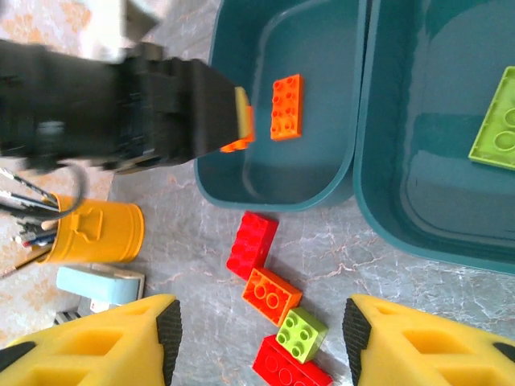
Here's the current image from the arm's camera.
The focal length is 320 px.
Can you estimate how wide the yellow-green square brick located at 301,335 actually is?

0.035 metres

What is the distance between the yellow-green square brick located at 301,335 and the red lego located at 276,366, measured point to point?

0.038 metres

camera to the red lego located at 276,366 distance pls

0.267 metres

